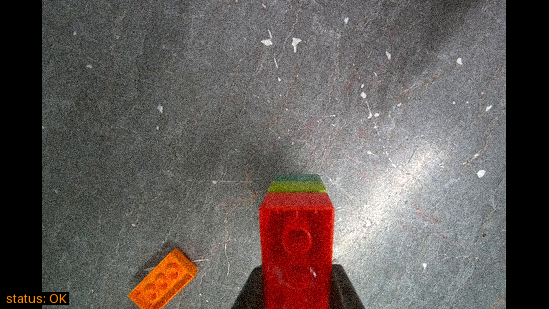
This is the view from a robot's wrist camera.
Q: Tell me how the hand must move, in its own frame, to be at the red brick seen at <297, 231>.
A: That's 0.0 cm left, 2.9 cm up and 0.0 cm back.
